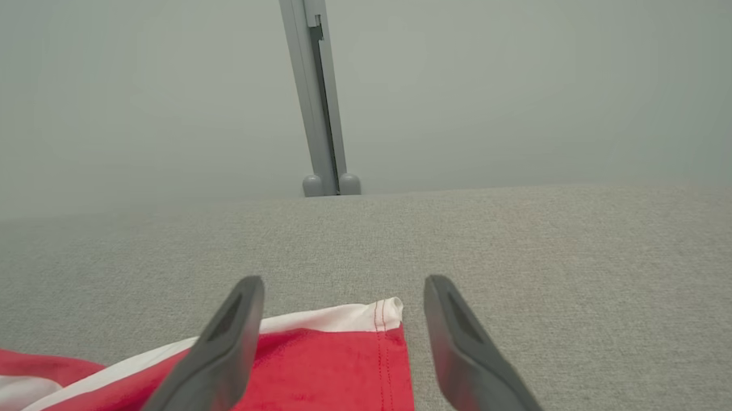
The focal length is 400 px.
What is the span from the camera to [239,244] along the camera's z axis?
0.361 meters

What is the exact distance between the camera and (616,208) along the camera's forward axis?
0.371m

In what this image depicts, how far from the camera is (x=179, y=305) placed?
28.9cm

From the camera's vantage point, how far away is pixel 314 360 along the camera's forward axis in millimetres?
225

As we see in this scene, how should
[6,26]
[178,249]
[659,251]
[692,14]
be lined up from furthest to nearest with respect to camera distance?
[6,26] > [692,14] > [178,249] > [659,251]

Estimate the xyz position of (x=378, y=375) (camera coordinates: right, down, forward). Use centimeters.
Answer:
(0.7, 9.7, 21.8)

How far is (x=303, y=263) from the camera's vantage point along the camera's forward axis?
0.324 meters

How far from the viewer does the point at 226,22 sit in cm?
64.6

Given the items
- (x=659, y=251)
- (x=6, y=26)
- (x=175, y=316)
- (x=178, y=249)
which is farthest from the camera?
(x=6, y=26)

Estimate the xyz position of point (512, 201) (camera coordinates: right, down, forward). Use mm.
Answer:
(141, -3, 402)

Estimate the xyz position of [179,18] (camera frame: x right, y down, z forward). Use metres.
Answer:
(-0.297, -0.297, 0.644)

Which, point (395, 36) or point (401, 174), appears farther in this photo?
point (401, 174)

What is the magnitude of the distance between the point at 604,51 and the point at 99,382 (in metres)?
0.722

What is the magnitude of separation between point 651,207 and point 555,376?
231 mm

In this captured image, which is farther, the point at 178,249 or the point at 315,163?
the point at 315,163

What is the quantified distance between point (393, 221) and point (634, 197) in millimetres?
227

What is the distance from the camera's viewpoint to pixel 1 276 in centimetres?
35.2

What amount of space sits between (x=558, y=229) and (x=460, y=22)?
39.7 cm

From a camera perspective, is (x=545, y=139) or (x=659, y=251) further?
(x=545, y=139)

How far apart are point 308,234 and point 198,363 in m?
0.296

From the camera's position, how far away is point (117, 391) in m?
0.184

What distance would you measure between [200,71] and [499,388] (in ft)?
2.412

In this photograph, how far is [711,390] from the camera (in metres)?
0.204
